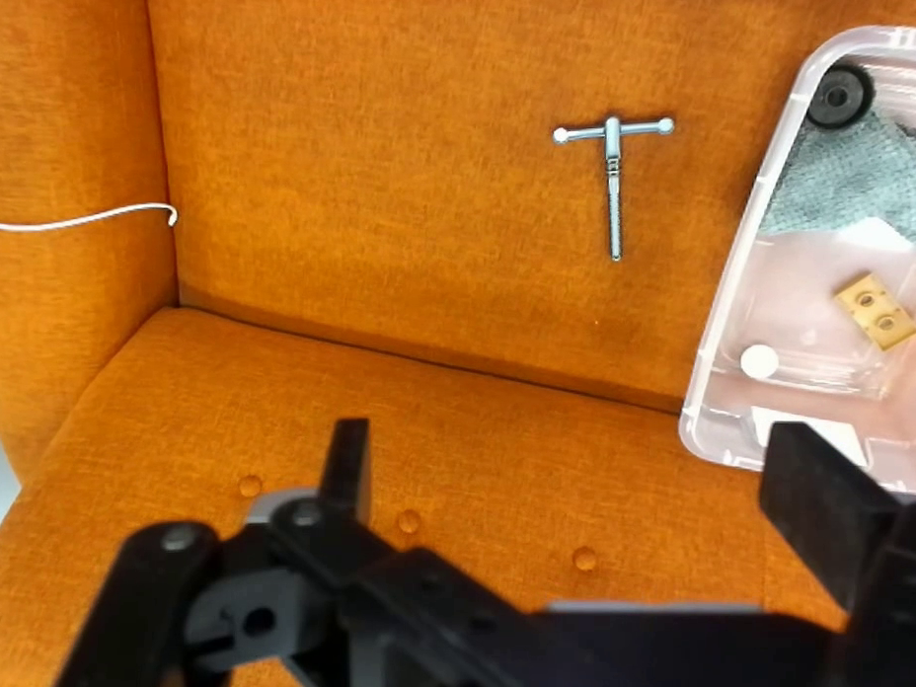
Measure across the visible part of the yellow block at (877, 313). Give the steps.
True span ≈ 8.2 cm
Opposite edges: (850, 282), (902, 342)
Span in pixels = √((902 − 850)² + (342 − 282)²) = 79 px
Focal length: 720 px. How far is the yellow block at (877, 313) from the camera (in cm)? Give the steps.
Distance from the camera = focal length × true span ÷ span in pixels = 720 × 8.2 ÷ 79 = 74.7 cm
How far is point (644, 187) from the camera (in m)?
0.734
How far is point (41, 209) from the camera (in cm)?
76.4
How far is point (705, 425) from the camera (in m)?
0.753
